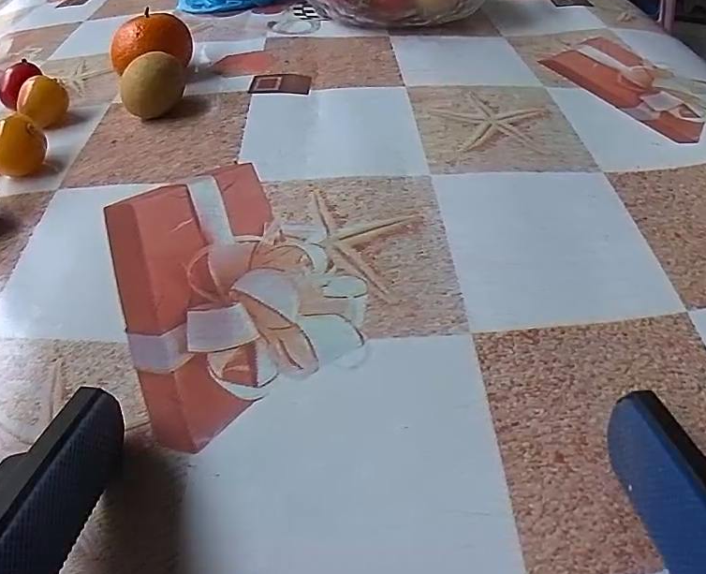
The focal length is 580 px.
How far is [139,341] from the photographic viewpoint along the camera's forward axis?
13.4 cm

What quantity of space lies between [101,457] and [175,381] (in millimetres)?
30

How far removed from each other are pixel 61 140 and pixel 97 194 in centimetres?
5.0

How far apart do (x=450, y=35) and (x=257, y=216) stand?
17.3 centimetres

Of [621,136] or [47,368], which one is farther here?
[621,136]

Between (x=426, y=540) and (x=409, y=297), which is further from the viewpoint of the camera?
(x=409, y=297)

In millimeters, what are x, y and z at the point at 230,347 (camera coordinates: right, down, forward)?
(-29, 15, 133)

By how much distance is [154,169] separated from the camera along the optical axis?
0.186 meters

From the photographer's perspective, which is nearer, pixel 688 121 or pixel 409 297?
pixel 409 297

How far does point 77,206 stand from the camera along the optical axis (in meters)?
0.171

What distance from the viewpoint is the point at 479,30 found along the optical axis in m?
0.282

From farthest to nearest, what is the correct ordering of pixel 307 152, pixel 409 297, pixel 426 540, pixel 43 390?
pixel 307 152 → pixel 409 297 → pixel 43 390 → pixel 426 540

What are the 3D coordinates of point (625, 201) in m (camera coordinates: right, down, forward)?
(0.088, -0.026, 0.171)

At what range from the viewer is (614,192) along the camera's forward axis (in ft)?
0.573

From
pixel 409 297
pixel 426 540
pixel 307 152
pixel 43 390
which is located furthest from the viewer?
pixel 307 152

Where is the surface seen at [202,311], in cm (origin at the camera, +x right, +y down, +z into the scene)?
(-3.8, 0.6, 14.1)

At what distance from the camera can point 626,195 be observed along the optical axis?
174 mm

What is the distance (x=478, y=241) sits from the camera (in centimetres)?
15.9

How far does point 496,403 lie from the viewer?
0.122m

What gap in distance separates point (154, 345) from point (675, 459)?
11.4 centimetres

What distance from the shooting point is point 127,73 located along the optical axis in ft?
0.656

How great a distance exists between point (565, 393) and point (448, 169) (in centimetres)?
9.0

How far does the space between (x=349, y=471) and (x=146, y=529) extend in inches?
1.65
